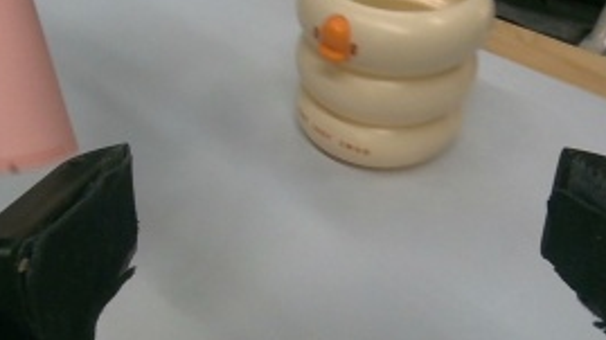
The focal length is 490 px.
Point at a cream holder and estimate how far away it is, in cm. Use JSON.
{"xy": [366, 118], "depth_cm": 25.9}
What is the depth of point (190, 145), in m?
0.303
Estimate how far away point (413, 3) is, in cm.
28.8
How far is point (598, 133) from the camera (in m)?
0.313
